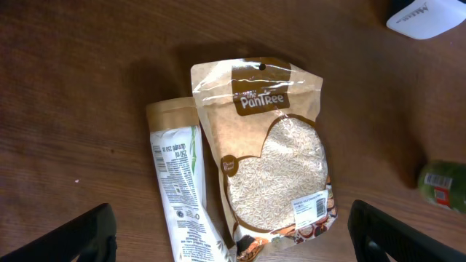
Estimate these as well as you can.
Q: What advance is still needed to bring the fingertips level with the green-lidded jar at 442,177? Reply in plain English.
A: Counting only the direction the gripper points, the green-lidded jar at 442,177 is ahead of the jaw tips by 0.188 m.
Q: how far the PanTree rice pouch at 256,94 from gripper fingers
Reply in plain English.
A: The PanTree rice pouch at 256,94 lies roughly 0.196 m from the fingertips.
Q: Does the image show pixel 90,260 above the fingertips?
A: No.
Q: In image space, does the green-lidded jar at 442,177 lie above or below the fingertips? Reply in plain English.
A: In the frame, the green-lidded jar at 442,177 is above the fingertips.
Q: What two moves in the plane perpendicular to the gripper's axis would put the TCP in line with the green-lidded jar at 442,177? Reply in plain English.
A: To center the green-lidded jar at 442,177 on the tool axis, the gripper moves 0.284 m to the right and 0.124 m down.
